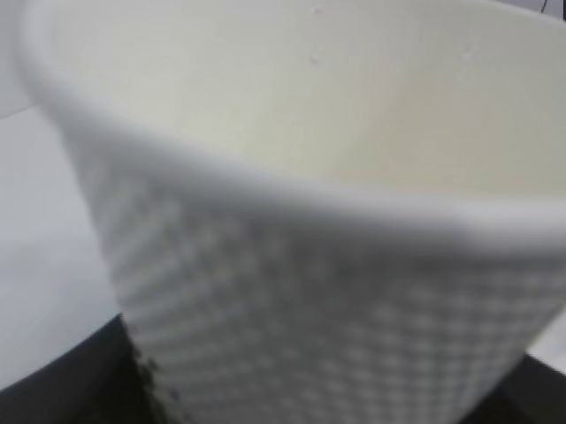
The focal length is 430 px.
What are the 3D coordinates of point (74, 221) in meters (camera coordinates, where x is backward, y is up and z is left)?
(-0.256, -0.013, 0.124)

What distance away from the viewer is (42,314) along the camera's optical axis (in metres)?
0.198

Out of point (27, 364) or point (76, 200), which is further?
point (76, 200)

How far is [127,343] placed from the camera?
8.5 cm

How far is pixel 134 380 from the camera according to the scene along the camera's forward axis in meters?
0.082

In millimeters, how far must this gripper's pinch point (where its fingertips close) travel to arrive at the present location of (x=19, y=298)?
151

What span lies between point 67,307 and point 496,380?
19.2cm

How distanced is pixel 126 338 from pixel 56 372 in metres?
0.014

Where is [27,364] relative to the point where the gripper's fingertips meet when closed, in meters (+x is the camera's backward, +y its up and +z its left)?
(-0.057, -0.034, 0.107)

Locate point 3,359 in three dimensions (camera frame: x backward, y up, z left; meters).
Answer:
(-0.177, -0.065, 0.115)

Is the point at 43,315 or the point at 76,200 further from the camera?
the point at 76,200

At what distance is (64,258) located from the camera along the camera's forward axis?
0.229 meters

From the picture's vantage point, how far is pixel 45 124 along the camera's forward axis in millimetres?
339

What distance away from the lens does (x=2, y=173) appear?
27.4cm

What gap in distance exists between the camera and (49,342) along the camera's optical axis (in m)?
0.188

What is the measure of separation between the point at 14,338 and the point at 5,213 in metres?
0.091

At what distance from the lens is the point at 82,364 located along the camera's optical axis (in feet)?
0.255

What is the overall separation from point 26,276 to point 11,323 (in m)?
0.029

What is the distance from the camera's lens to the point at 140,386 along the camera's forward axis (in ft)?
0.274

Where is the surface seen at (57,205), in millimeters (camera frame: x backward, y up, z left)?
(-263, -4, 137)
